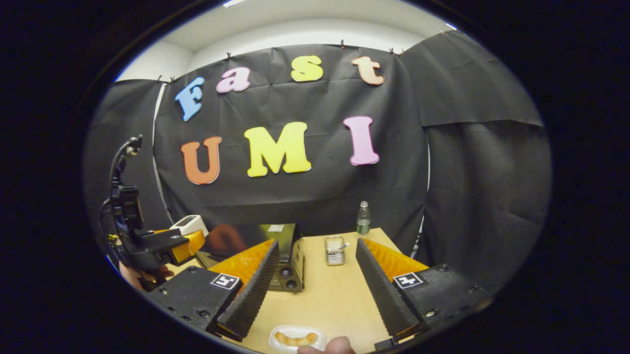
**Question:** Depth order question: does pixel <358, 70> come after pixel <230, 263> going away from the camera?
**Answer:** Yes

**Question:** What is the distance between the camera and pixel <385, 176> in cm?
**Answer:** Approximately 83.6 cm

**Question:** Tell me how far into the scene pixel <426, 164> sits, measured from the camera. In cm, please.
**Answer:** Approximately 82.9 cm

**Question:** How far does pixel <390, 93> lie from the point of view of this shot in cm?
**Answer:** Approximately 76.0 cm

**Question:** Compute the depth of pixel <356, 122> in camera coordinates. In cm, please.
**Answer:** Approximately 79.0 cm

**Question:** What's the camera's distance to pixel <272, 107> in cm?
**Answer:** Approximately 76.0 cm

